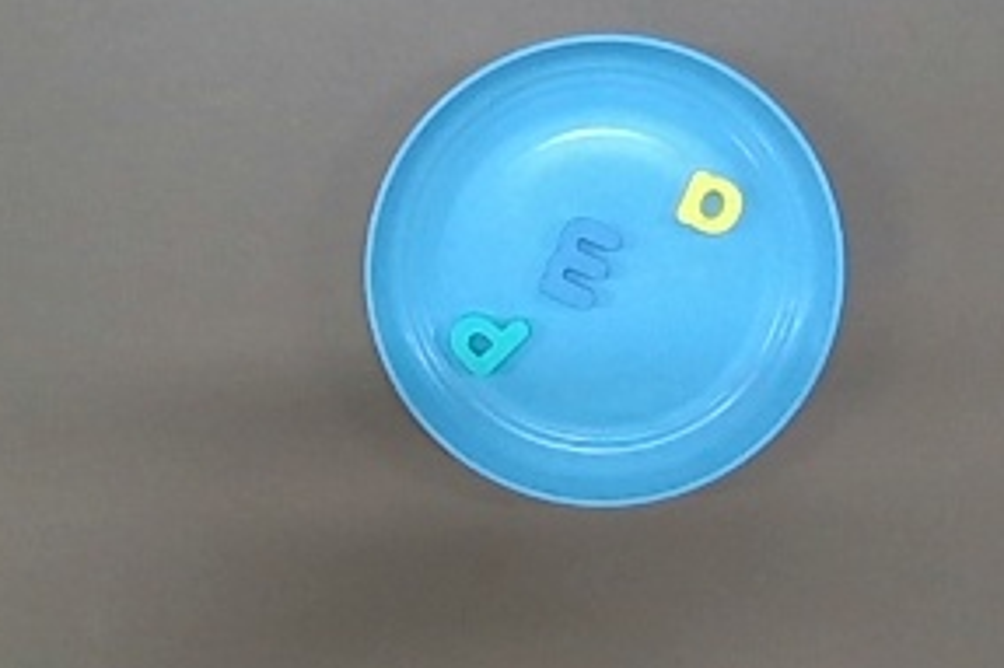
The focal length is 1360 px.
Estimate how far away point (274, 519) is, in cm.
59.7
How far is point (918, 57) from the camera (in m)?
0.57
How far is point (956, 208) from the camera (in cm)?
58.4
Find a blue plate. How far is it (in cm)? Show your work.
Position in the image: (659, 386)
Opposite edges: (365, 271), (844, 271)
Span in the image = 844 - 365 = 479 px
Real span: about 19.7 cm
Distance from the camera = focal length * real span / span in the image = 1360 * 19.7 / 479 = 55.9 cm
